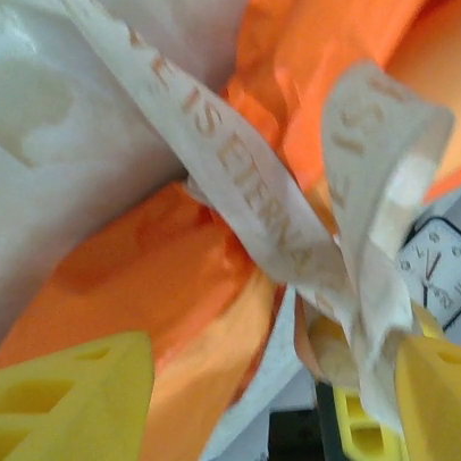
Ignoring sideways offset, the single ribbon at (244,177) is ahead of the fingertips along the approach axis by 0.043m.
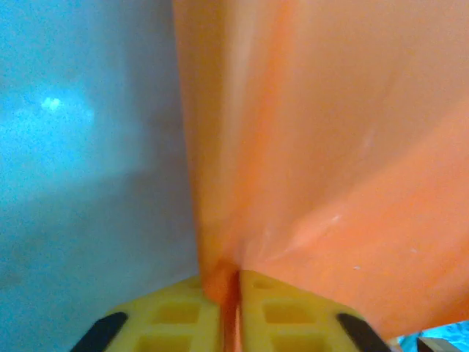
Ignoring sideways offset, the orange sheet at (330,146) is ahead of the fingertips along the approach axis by 0.039m.
